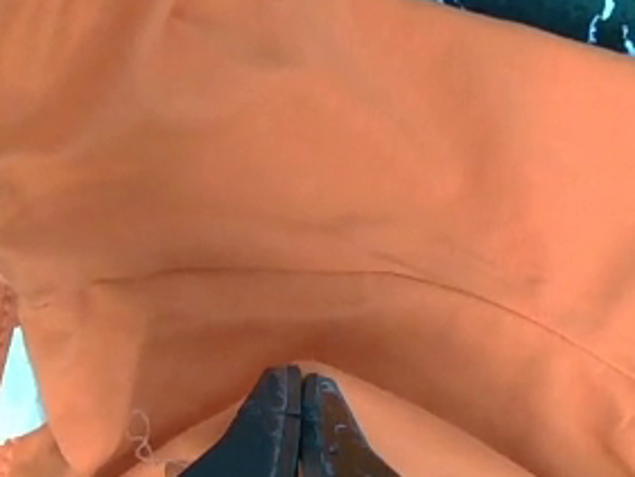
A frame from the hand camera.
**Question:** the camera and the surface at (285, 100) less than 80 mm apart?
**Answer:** no

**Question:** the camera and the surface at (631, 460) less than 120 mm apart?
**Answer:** no

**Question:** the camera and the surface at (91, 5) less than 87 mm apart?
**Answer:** no

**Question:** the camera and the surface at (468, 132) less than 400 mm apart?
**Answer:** yes

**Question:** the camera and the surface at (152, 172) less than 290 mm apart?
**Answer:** yes

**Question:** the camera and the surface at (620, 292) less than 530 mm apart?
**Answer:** yes

